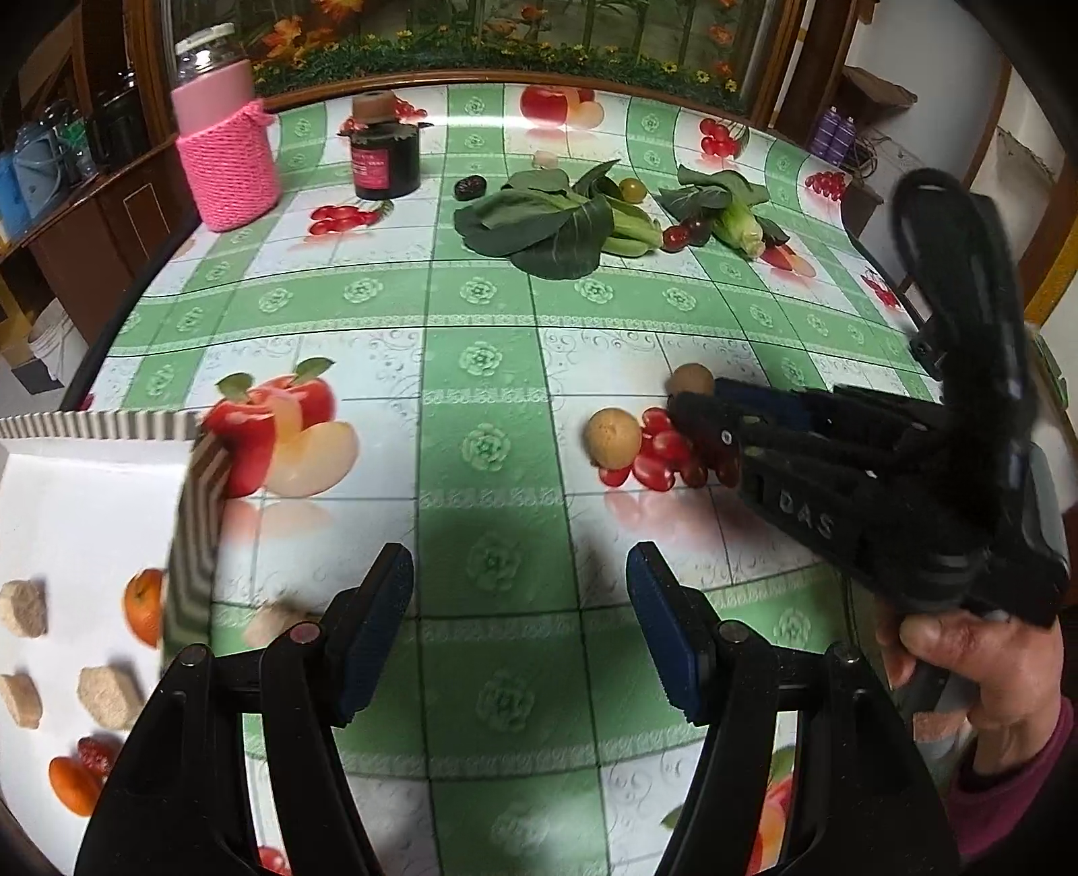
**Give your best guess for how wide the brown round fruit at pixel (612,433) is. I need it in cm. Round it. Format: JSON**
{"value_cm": 2}

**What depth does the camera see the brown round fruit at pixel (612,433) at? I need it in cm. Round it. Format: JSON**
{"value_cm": 16}

